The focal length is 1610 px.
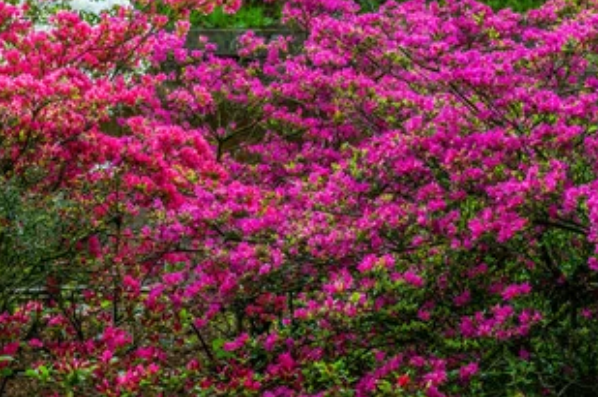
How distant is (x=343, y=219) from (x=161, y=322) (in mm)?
754

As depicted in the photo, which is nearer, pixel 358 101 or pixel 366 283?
pixel 366 283

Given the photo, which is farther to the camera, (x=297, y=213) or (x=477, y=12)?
(x=477, y=12)

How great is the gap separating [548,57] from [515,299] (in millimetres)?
1056

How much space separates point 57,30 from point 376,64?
60.2 inches

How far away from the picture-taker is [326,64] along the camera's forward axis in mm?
6852

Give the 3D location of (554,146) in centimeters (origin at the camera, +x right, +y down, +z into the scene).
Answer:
(83, -17, 528)

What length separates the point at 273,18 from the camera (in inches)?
532

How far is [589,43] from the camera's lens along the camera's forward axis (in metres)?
5.95

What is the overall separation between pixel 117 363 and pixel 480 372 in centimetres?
116

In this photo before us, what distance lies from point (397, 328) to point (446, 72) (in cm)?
98

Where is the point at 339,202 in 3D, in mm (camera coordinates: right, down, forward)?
(138, 13, 5519)

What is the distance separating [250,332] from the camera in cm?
595

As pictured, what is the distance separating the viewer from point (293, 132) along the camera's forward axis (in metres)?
7.04

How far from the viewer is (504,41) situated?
6810 millimetres

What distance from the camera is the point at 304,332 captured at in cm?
535

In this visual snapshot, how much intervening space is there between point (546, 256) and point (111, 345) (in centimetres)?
145

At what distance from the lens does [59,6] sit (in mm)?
7448

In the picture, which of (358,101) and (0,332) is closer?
(0,332)

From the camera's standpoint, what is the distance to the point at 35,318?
5440mm

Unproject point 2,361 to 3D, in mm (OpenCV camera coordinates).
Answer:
(-879, 484, 4758)
